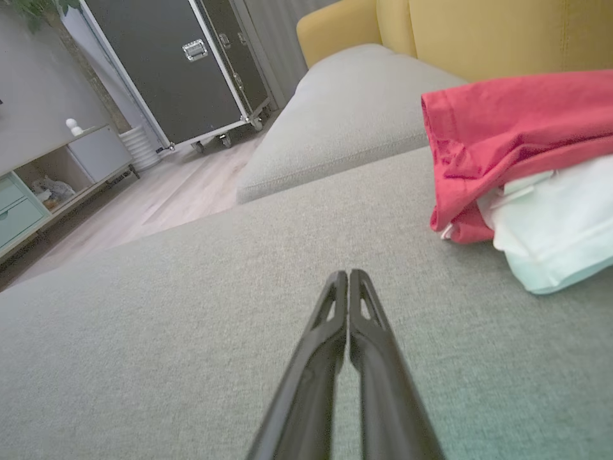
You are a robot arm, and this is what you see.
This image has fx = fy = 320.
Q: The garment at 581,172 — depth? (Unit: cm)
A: 15.0 centimetres
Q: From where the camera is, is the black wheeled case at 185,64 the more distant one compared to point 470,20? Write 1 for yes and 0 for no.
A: 1
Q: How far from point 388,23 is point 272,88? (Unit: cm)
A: 189.1 centimetres
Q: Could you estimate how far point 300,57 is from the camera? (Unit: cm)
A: 335.2 centimetres
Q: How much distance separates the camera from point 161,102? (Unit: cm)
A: 259.5 centimetres
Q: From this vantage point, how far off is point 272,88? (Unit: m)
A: 3.496 metres
